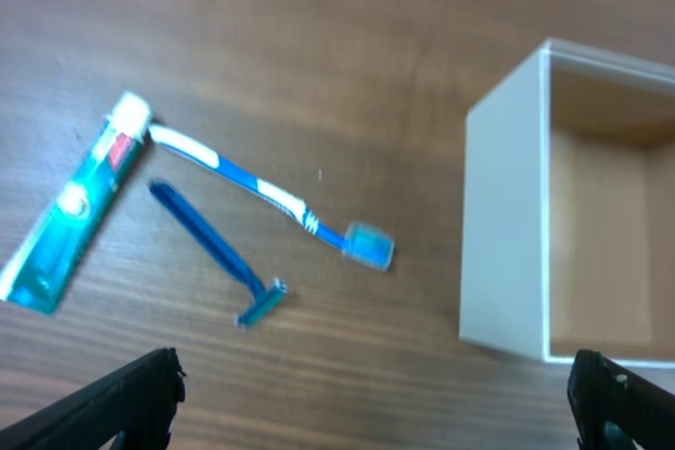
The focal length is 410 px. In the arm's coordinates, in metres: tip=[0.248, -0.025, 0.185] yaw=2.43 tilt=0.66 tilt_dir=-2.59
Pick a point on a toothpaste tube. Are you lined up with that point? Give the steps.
Toothpaste tube: pixel (30, 283)
Where the gripper would land if it went straight down: (310, 320)
Offset right in the image ≈ -0.170 m
Offset up in the image ≈ 0.022 m
Image right, in the arm's axes = (cos(yaw), sin(yaw)) = (cos(2.43), sin(2.43)) = (-0.757, 0.653)
Image up, in the arm's axes = (-sin(yaw), cos(yaw)) = (-0.653, -0.757)
Move = offset right * image right + offset up * image up = -0.170 * (-0.757, 0.653) + 0.022 * (-0.653, -0.757) = (0.114, -0.128) m
Goal = tip + move = (0.248, -0.025) + (0.114, -0.128) = (0.362, -0.153) m
Distance to move = sqrt(0.114^2 + (-0.128)^2) = 0.171 m
Lined up (within 0.02 m)? 0.171 >= 0.02, so no
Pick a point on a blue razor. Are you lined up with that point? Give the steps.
Blue razor: pixel (269, 295)
Where the gripper would land if it went straight down: (310, 320)
Offset right in the image ≈ -0.029 m
Offset up in the image ≈ 0.017 m
Image right, in the arm's axes = (cos(yaw), sin(yaw)) = (cos(2.43), sin(2.43)) = (-0.757, 0.653)
Image up, in the arm's axes = (-sin(yaw), cos(yaw)) = (-0.653, -0.757)
Move = offset right * image right + offset up * image up = -0.029 * (-0.757, 0.653) + 0.017 * (-0.653, -0.757) = (0.011, -0.032) m
Goal = tip + move = (0.248, -0.025) + (0.011, -0.032) = (0.259, -0.057) m
Distance to move = sqrt(0.011^2 + (-0.032)^2) = 0.034 m
Lined up (within 0.02 m)? 0.034 >= 0.02, so no
